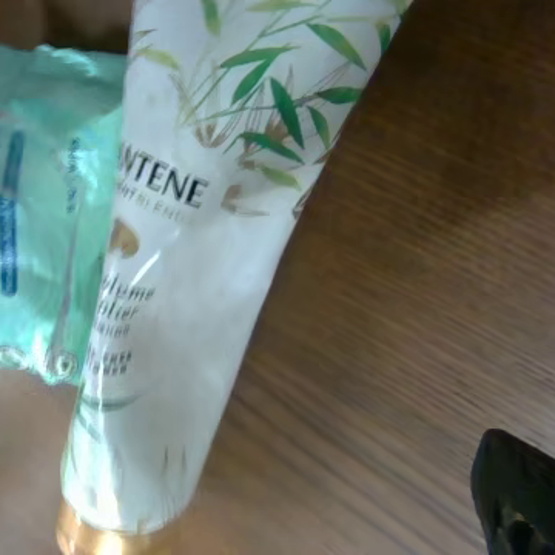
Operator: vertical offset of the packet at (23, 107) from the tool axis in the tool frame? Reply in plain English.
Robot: Go 2.2 inches up.
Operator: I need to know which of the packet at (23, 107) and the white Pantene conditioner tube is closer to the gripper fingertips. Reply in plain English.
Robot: Looks like the white Pantene conditioner tube.
